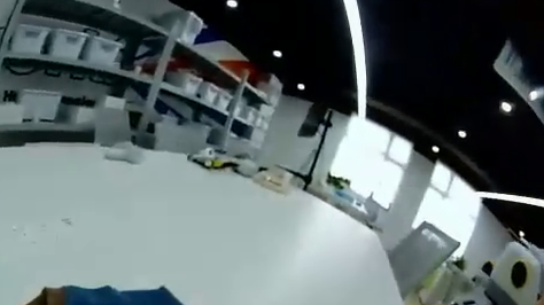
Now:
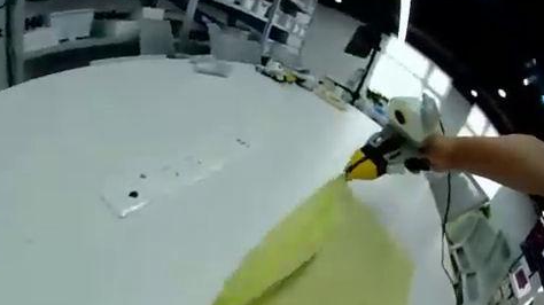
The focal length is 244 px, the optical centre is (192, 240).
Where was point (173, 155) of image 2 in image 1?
out of view
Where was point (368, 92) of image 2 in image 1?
[329, 176]
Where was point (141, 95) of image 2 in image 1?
[19, 175]
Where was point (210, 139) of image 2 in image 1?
[36, 217]
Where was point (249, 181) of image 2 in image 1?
[34, 260]
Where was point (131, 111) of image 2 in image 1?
out of view
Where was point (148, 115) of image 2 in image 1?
[3, 193]
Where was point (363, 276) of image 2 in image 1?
out of view
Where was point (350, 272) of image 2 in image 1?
out of view
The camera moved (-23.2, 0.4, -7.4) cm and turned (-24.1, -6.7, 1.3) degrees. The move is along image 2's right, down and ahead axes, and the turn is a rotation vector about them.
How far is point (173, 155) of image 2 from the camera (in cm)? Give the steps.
Match in image 1: out of view, so can't triangulate
Depth ~ 32.2 cm
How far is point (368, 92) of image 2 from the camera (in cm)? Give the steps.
Match in image 1: (329, 176)
Lens distortion: too large to triangulate
Depth ~ 252.1 cm
